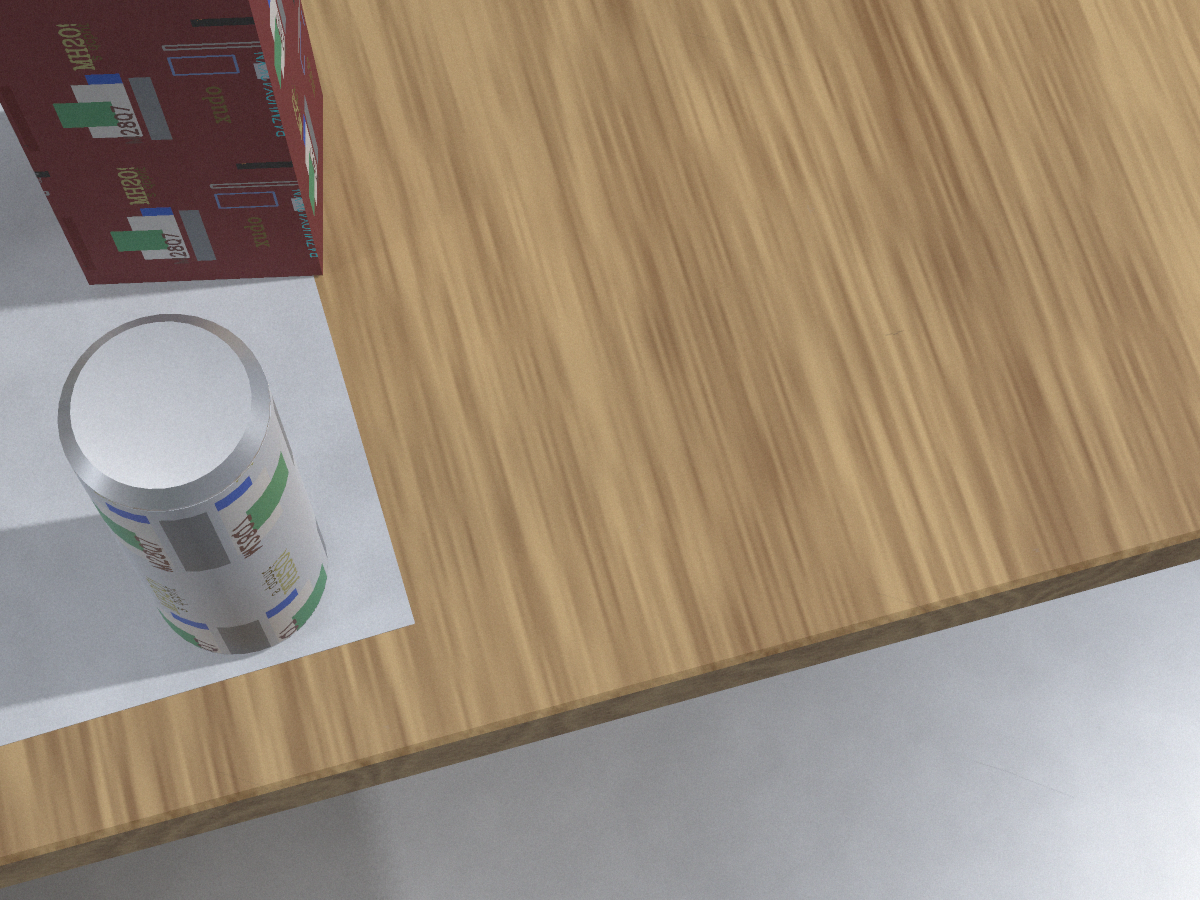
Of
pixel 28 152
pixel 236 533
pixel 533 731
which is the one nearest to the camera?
pixel 236 533

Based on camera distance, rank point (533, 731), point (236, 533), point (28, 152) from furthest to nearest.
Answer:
point (533, 731) > point (28, 152) > point (236, 533)

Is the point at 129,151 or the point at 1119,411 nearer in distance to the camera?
the point at 129,151

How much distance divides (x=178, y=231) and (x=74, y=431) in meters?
0.14

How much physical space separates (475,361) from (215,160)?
0.11 metres

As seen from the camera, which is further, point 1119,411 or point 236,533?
point 1119,411

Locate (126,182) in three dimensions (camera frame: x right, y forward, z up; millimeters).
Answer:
(-137, 674, 78)

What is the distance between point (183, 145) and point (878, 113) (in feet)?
0.77

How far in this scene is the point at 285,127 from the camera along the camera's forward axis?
0.66m

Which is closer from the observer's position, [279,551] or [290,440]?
[279,551]

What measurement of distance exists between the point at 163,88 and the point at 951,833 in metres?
0.93

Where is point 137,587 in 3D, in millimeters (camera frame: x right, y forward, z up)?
(-139, 700, -41)

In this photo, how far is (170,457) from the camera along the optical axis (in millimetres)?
572

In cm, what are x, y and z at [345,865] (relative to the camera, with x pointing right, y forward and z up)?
(-15.6, 142.4, -25.4)

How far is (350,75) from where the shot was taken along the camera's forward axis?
76.5 cm

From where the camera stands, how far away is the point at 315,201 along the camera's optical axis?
0.72 meters

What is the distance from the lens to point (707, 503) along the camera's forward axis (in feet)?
2.33

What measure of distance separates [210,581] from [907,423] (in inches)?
8.86

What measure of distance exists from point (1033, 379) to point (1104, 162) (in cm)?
8.1

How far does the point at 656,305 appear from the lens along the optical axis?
734 millimetres

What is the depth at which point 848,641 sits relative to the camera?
0.70 m

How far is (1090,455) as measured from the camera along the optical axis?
714 mm

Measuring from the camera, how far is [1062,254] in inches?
29.11
